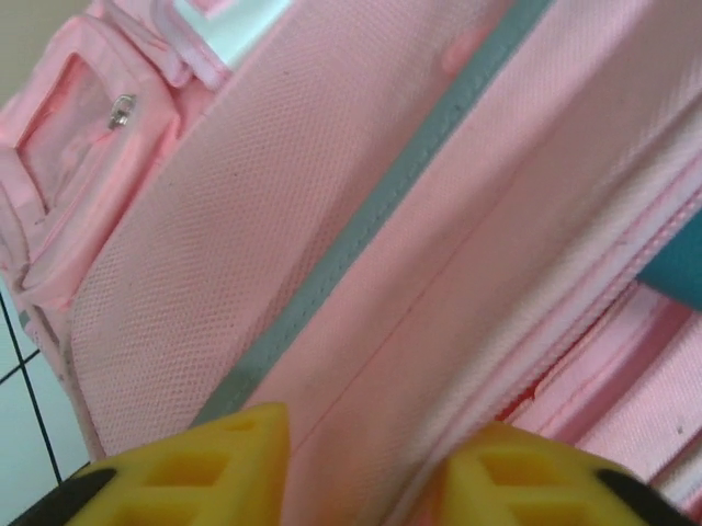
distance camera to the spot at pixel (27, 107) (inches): 9.0
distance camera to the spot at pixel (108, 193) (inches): 6.8
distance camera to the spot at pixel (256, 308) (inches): 5.2
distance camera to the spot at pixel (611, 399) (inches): 4.4
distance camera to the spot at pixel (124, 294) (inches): 6.0
